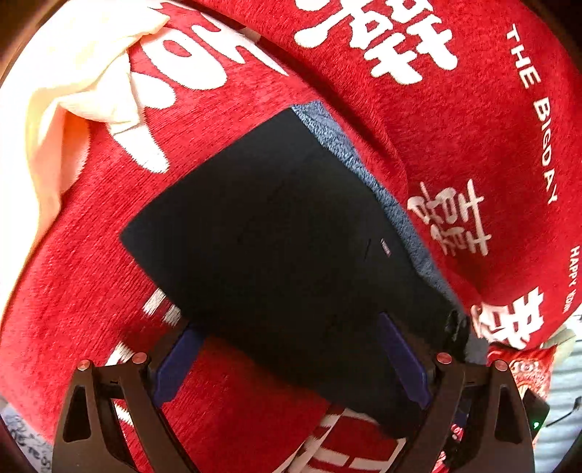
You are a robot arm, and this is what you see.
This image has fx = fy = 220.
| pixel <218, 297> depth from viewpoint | 11.9 centimetres |
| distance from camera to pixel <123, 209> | 10.2 centimetres |
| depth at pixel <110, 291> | 9.3 centimetres |
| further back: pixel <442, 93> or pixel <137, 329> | Pixel <442, 93> |
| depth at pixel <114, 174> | 9.8 centimetres |
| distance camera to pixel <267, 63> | 18.2 centimetres |
